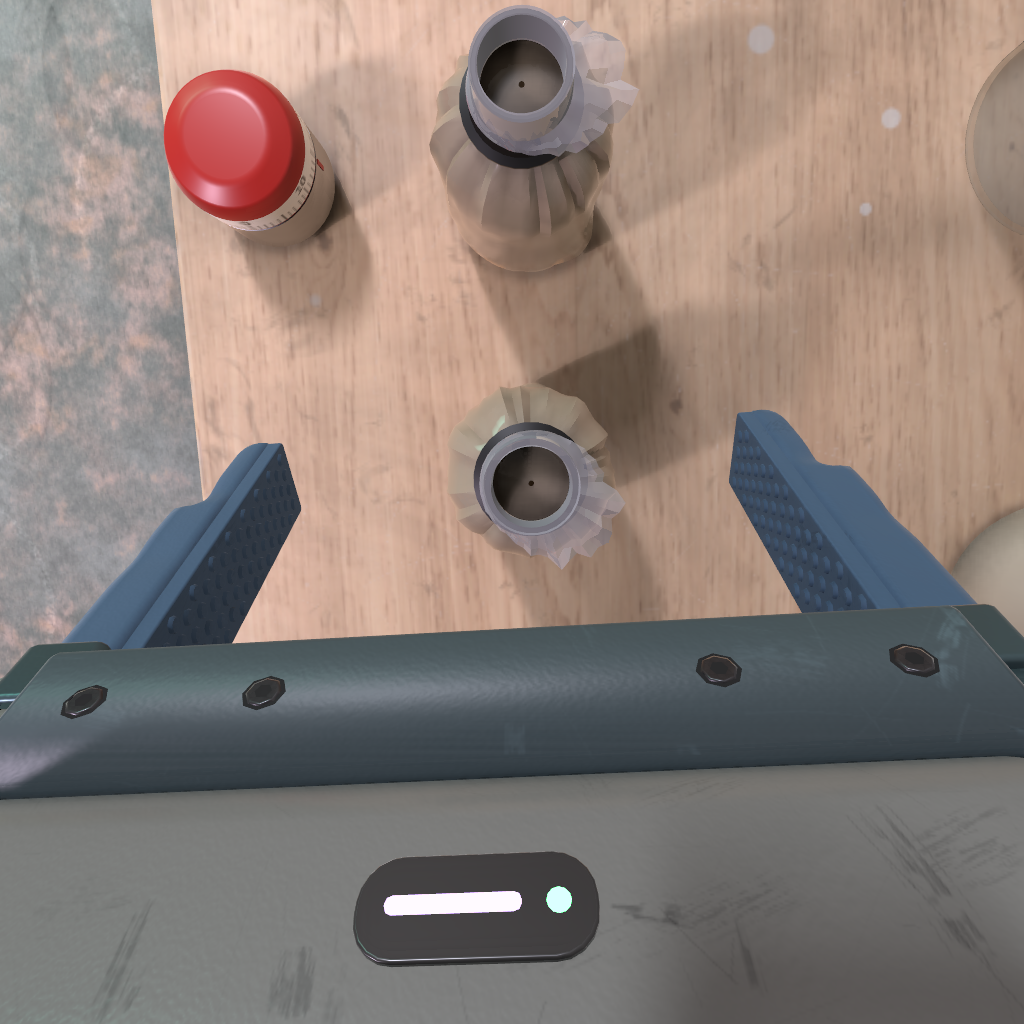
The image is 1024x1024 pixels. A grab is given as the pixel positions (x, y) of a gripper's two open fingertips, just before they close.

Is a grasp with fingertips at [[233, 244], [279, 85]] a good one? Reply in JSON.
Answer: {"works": true}

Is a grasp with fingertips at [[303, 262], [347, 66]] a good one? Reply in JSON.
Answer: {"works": false, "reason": "slips"}

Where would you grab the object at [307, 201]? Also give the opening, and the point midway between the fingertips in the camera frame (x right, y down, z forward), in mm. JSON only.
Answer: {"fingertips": [[202, 235], [313, 94]], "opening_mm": 84, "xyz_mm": [-121, -164, 306]}

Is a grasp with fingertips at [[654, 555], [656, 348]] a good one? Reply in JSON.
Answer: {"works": false, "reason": "misses"}

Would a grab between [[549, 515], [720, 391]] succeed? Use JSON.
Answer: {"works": false, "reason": "blocked"}

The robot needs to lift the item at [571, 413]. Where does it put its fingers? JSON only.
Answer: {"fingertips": [[425, 490], [636, 454]]}

